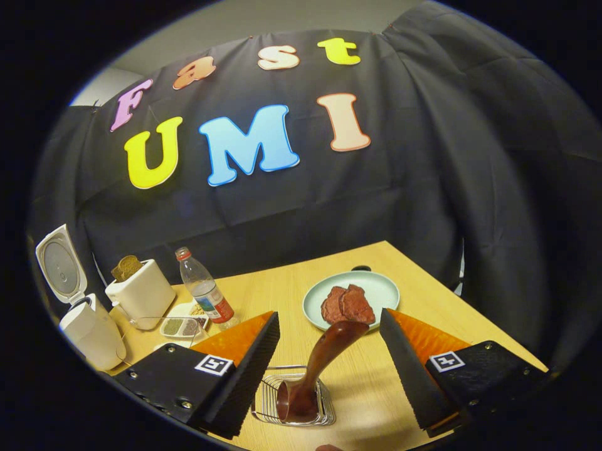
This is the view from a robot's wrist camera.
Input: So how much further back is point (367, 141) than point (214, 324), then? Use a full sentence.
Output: Seen from the camera, point (367, 141) lies further off than point (214, 324) by about 28.2 centimeters.
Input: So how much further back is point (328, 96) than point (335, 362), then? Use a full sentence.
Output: Seen from the camera, point (328, 96) lies further off than point (335, 362) by about 40.2 centimeters.
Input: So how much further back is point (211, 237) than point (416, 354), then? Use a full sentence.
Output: Seen from the camera, point (211, 237) lies further off than point (416, 354) by about 67.0 centimeters.
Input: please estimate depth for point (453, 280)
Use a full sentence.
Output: The depth of point (453, 280) is 61.4 centimeters.
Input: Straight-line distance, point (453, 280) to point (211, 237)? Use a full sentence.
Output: The 3D distance between point (453, 280) and point (211, 237) comes to 99.8 centimeters.
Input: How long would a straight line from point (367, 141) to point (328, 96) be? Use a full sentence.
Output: The actual distance between point (367, 141) and point (328, 96) is close to 27.2 centimeters.
